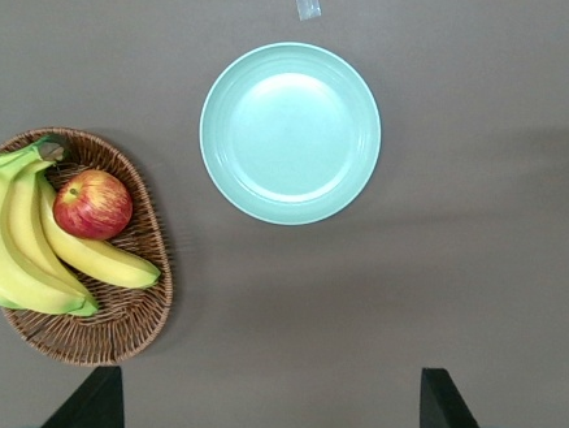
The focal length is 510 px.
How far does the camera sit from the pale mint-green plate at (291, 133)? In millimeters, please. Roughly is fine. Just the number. 568
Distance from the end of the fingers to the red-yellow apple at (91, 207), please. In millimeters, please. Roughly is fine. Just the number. 415
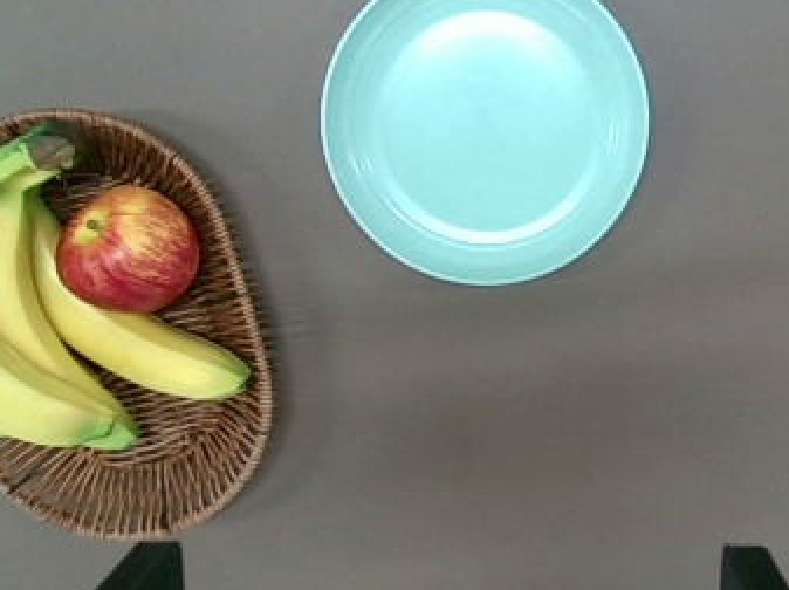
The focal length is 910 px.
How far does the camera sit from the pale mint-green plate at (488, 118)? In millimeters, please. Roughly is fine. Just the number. 565
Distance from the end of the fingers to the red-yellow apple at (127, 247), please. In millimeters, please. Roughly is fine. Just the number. 413
